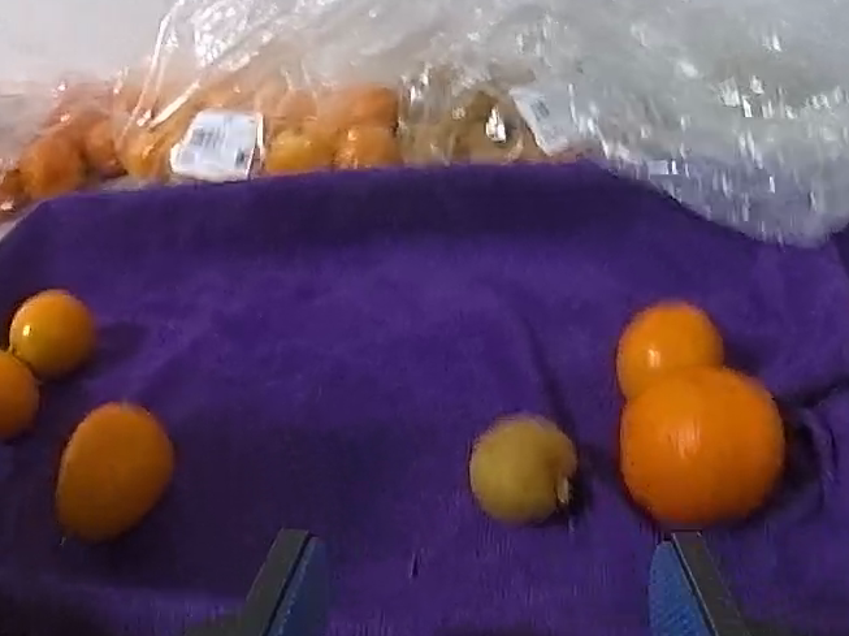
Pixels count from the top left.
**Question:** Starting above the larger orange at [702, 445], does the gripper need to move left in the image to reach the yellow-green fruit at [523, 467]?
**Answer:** yes

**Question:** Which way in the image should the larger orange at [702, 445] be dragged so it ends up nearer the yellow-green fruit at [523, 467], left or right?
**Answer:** left

